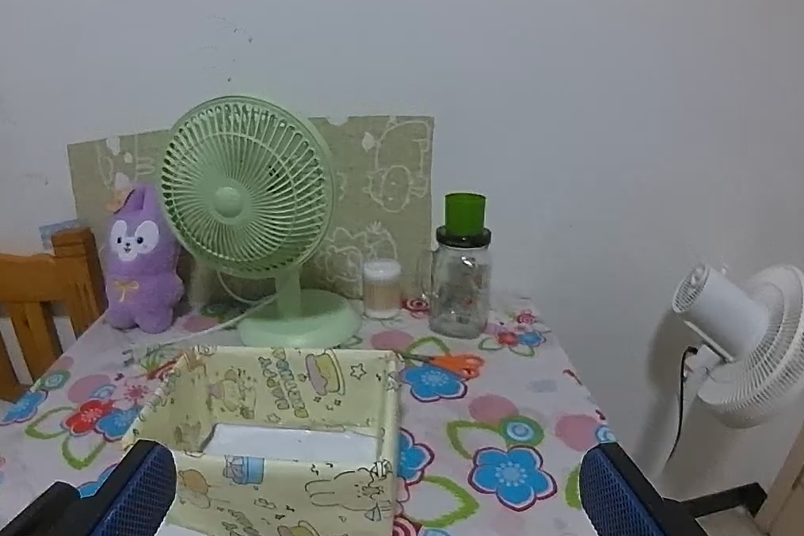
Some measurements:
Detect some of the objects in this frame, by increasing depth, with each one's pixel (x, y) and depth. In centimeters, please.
1. green desk fan: [247, 185], 49.1 cm
2. orange scissors: [467, 367], 58.6 cm
3. glass jar: [459, 291], 63.1 cm
4. purple plush toy: [144, 287], 65.8 cm

